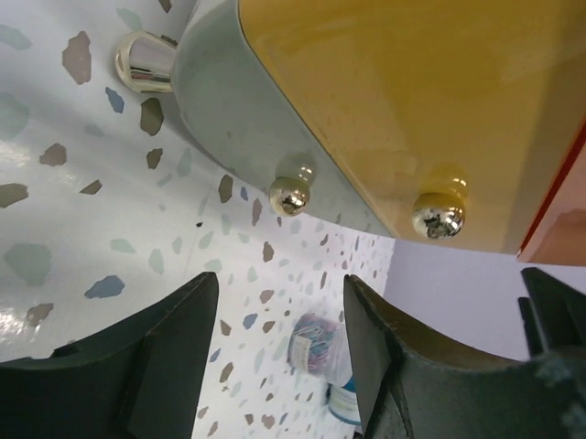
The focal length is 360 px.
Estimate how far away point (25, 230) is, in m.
0.139
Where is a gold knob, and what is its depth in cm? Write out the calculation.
Pixel: (287, 192)
Edges: (269, 197), (309, 197)
Apparent span = 309 − 269 = 40 px
Actual span ≈ 2.2 cm
Depth = focal length × actual span ÷ apparent span = 360 × 2.2 ÷ 40 = 19.8 cm
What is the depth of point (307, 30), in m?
0.083
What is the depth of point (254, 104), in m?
0.121
